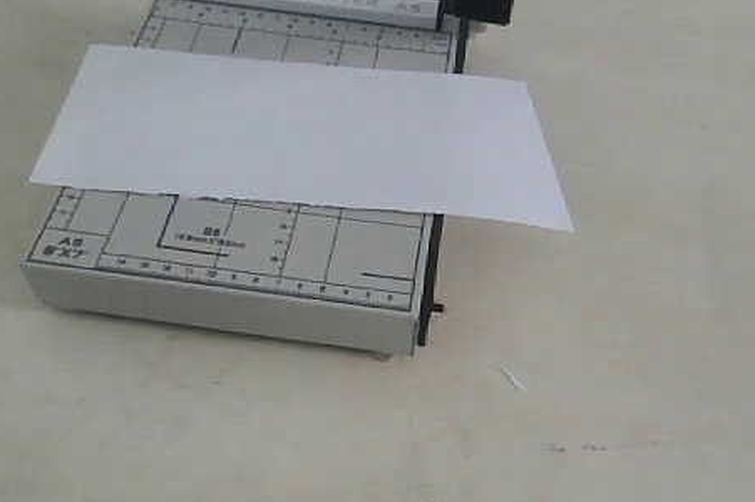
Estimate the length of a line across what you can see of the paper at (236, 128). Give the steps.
Actual size: about 25.1 cm
Opposite edges: (61, 113), (550, 156)
Size in the image = sqrt((550 - 61)^2 + (156 - 113)^2) = 491 px
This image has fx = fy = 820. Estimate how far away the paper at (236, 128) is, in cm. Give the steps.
Distance from the camera = focal length * actual size / size in the image = 820 * 25.1 / 491 = 41.9 cm
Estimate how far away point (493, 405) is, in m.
0.384
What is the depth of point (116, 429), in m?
0.366
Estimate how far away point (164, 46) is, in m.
0.458
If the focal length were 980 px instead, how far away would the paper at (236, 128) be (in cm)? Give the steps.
Distance from the camera = focal length * actual size / size in the image = 980 * 25.1 / 491 = 50.1 cm
